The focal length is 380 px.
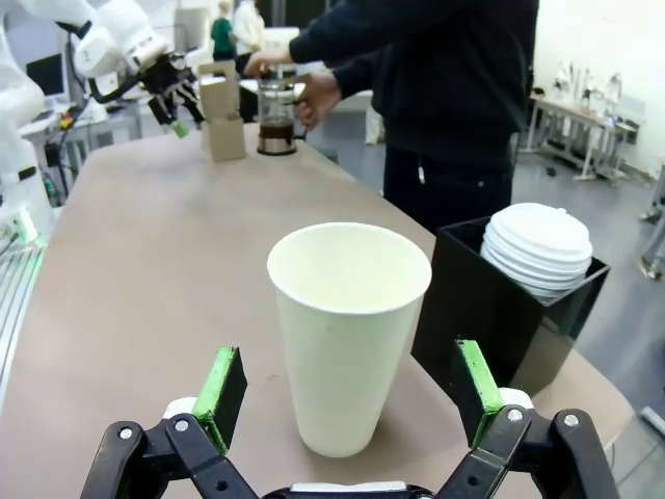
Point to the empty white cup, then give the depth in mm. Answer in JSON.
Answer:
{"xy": [348, 333], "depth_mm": 179}

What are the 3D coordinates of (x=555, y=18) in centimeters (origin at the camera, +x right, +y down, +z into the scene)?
(396.9, -426.7, 491.0)

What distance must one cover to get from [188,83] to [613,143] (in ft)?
18.333

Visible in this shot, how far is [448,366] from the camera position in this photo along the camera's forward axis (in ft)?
1.035

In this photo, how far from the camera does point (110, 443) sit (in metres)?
0.080

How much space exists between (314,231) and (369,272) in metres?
0.047

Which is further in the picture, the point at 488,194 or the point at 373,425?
the point at 488,194

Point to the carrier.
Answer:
(220, 120)

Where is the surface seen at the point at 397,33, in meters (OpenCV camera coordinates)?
(0.106, -0.363, 0.533)

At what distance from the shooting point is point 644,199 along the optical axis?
142.69 inches

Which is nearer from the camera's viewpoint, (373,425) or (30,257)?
(373,425)

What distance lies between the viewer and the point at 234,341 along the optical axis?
37.2cm

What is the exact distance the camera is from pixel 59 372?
12.24 inches

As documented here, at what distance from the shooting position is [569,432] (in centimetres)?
7.6

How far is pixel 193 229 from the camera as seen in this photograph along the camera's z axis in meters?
0.566

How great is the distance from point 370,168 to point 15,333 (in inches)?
127.73

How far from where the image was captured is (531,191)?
131.95 inches

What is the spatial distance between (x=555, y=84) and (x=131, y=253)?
534.1 cm

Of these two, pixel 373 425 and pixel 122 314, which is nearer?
pixel 373 425
